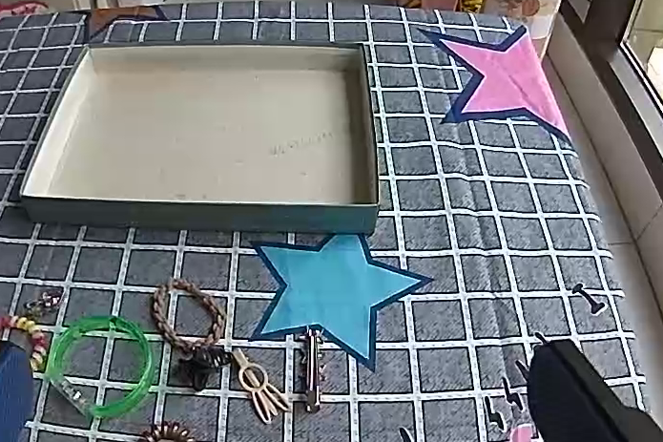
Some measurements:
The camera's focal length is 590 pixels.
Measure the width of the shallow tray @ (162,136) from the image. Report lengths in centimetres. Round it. It's about 30 cm across.
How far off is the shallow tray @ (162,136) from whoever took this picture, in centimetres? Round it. About 53 cm from the camera.
